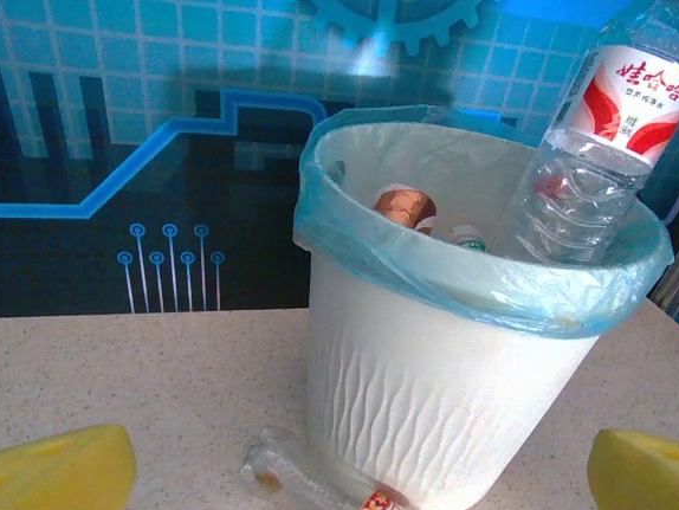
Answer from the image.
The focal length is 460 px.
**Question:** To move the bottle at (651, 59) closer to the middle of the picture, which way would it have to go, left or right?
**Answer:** left

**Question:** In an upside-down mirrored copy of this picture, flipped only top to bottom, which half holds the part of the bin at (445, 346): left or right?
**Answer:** right

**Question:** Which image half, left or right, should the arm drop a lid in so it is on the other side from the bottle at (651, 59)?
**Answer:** left

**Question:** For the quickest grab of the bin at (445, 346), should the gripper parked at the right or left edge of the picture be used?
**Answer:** right

